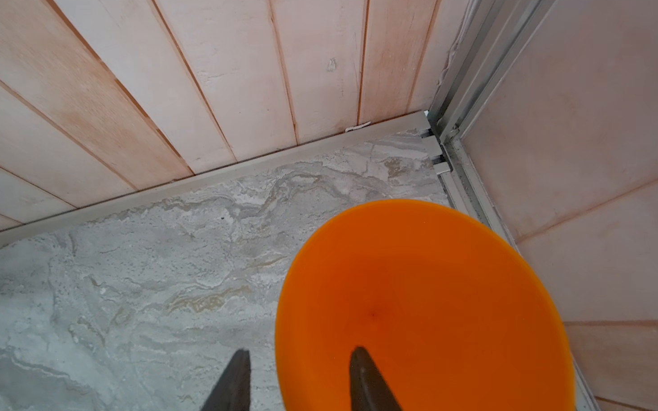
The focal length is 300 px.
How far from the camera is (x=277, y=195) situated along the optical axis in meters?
0.29

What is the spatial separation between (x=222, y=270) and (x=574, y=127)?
0.29 metres

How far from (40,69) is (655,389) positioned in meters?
0.45

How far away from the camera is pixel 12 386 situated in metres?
0.24

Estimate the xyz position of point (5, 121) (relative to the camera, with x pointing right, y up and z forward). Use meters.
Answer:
(-0.242, 0.059, 0.199)

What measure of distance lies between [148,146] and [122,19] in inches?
4.74

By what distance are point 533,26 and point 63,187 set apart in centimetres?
42.3

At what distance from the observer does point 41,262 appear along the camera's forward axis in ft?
0.88

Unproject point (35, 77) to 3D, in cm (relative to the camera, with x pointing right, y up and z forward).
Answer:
(-19.7, 8.1, 18.0)

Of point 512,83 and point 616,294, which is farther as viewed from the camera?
point 512,83

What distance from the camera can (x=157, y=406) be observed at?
233 millimetres

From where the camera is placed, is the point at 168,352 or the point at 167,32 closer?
the point at 167,32

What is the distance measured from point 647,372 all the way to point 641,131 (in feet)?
0.50

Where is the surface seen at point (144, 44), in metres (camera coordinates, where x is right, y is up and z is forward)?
(-0.122, 0.100, 0.183)

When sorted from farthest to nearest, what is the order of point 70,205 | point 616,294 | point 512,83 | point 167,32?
point 70,205 > point 512,83 > point 616,294 > point 167,32

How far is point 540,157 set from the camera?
0.846 ft

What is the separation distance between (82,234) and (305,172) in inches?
9.00

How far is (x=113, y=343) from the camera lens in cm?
24.8

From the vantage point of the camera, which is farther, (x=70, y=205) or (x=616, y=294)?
(x=70, y=205)

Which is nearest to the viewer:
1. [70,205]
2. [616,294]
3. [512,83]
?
[616,294]

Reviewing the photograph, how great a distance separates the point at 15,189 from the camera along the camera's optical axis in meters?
0.26

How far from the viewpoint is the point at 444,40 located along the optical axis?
0.847 ft

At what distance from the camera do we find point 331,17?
20.9 cm
